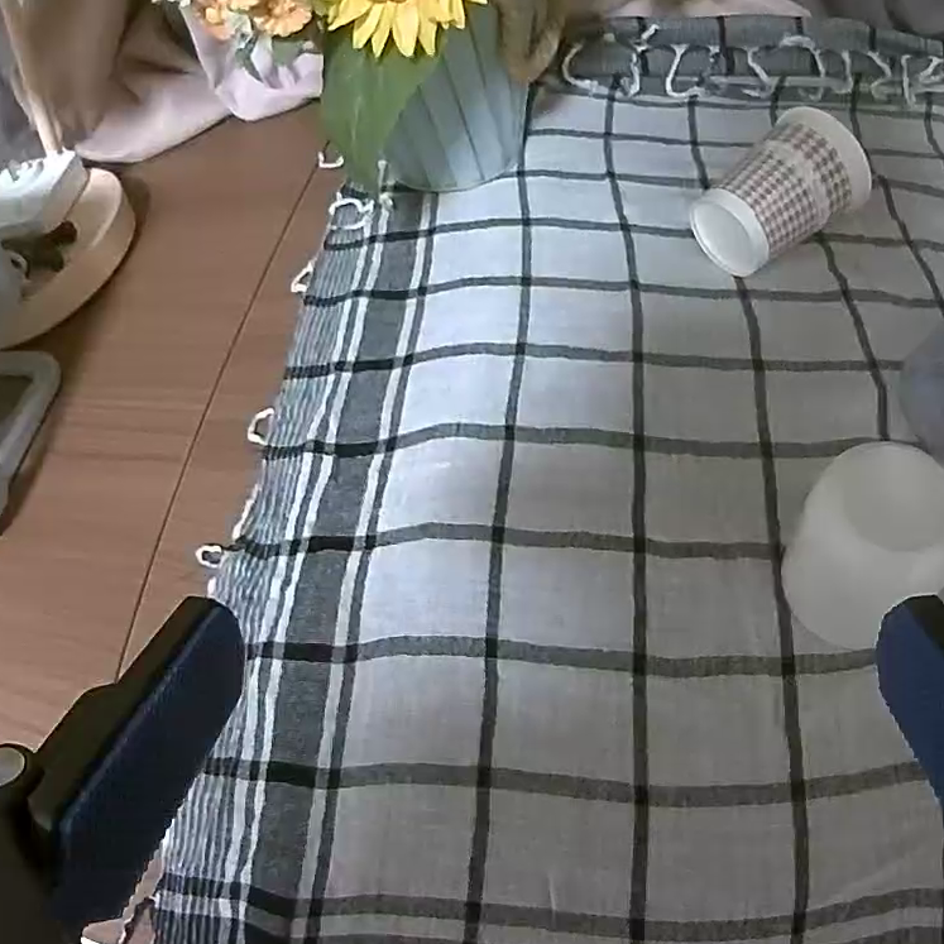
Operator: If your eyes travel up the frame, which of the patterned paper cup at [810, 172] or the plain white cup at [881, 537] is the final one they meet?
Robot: the patterned paper cup
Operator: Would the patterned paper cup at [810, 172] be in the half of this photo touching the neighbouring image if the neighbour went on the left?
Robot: no
